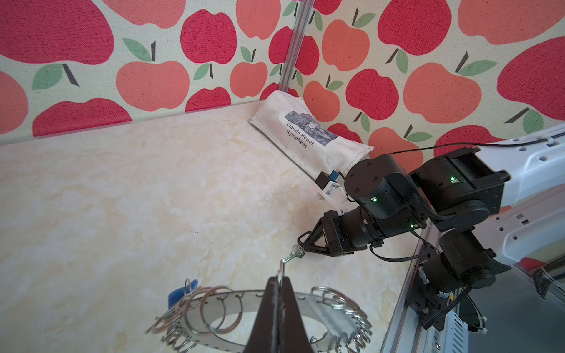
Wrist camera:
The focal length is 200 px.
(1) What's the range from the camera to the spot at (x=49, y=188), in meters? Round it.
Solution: The camera is 0.35 m from the spot at (x=49, y=188).
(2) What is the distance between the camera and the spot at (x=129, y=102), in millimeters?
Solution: About 530 mm from the camera.
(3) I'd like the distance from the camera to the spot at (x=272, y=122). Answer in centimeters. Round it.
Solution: 64 cm, roughly.
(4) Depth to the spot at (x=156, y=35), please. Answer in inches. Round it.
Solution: It's 19 in away.
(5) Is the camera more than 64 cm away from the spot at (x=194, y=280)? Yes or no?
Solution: no
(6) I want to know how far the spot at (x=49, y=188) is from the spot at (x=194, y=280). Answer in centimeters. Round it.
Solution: The distance is about 31 cm.
